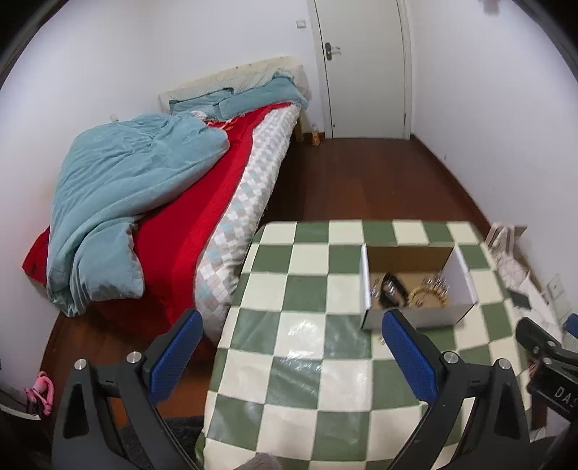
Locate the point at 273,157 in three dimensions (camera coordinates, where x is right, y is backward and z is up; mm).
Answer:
(-75, -888, 377)

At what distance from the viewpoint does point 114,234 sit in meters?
0.40

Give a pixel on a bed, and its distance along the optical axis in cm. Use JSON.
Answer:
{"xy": [152, 203], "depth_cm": 53.9}

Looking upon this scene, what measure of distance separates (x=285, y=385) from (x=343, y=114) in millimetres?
2341

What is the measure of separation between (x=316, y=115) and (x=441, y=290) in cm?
218.5

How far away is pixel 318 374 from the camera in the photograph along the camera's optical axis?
288 millimetres

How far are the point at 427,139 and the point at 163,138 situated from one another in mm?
2078

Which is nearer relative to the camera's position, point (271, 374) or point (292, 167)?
point (271, 374)

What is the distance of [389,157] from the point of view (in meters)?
1.72

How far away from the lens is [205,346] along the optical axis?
489 millimetres

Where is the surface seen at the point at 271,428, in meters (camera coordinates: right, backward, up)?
(-0.028, -0.234, -0.258)

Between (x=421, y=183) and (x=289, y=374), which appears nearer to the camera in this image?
(x=289, y=374)

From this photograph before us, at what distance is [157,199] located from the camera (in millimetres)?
551

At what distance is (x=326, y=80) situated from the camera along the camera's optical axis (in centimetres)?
169.1

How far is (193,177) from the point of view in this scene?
2.138 ft

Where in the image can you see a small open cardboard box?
(415, 320)

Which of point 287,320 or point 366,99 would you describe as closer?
point 287,320

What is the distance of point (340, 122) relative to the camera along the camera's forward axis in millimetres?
2020

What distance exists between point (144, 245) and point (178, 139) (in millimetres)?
485

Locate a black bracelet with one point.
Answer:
(394, 287)

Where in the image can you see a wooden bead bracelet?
[425, 291]
